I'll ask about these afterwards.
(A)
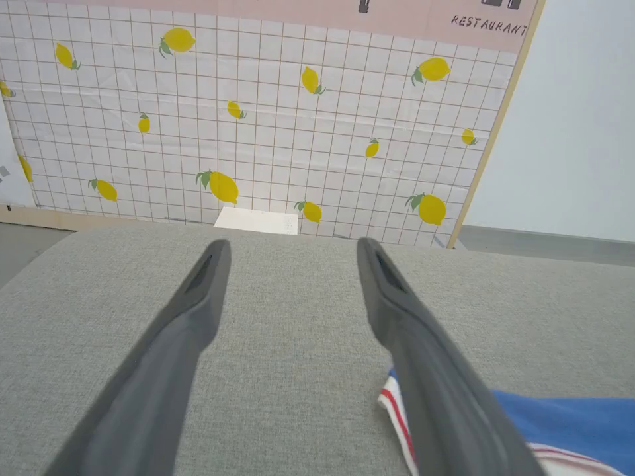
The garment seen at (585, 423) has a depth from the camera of 8.7 in.
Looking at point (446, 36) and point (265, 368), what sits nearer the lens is point (265, 368).
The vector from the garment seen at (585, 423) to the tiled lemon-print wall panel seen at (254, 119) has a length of 28.6 in.
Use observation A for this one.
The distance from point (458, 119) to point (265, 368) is 29.2 in.
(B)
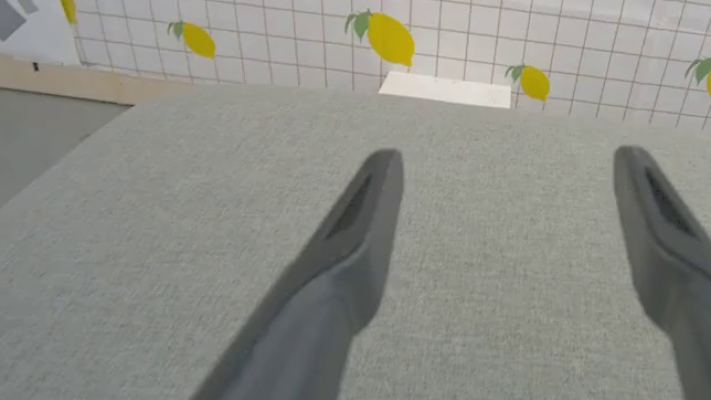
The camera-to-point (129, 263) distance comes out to 11.2 in.
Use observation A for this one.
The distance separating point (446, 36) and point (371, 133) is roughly 9.4 in.
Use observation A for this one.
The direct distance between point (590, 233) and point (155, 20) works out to 55.5 in.
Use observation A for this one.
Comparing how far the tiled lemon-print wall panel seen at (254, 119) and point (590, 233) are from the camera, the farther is point (590, 233).
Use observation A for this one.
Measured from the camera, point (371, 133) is 30.4 in away.
